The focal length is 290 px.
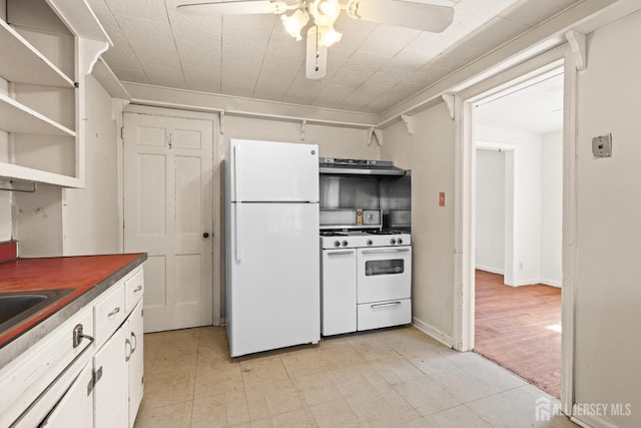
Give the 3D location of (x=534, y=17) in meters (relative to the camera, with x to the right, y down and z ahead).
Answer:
(1.24, -1.14, 1.69)

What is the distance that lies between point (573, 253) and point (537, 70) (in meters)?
1.17

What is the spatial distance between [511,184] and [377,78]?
124 inches

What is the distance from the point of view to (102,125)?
7.57ft

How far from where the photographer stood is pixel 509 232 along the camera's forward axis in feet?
14.6

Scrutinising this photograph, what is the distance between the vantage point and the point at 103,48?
1.65 metres

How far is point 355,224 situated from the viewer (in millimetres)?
3383

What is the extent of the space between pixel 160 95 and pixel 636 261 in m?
3.61

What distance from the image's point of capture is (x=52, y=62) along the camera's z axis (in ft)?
5.16

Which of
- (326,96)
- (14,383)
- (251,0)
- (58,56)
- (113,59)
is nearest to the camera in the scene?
(14,383)

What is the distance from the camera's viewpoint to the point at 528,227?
4469mm

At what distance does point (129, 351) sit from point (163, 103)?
2183 mm

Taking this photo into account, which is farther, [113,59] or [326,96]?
[326,96]

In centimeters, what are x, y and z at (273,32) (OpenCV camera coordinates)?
(-30, -117, 187)

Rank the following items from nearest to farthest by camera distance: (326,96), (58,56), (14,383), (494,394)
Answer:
(14,383), (58,56), (494,394), (326,96)

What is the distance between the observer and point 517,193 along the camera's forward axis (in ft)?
14.5

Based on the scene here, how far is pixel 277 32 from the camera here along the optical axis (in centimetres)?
188

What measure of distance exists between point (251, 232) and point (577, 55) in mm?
2305

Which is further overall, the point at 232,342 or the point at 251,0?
the point at 232,342

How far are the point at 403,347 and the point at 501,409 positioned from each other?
0.87 m

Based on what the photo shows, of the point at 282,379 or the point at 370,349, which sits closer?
the point at 282,379

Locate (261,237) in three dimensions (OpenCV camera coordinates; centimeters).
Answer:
(-47, 19, 233)

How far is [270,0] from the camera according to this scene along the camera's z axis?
122cm
